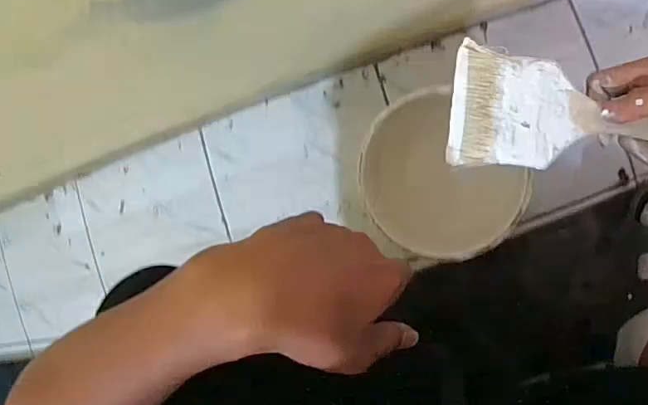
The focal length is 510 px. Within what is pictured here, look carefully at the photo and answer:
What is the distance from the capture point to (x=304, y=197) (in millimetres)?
762

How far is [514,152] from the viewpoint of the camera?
1.057ft

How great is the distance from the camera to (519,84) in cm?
31.7

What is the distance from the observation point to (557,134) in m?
0.313

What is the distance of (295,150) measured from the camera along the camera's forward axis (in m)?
0.760

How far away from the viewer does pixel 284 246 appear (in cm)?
26.1

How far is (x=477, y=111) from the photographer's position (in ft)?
1.084
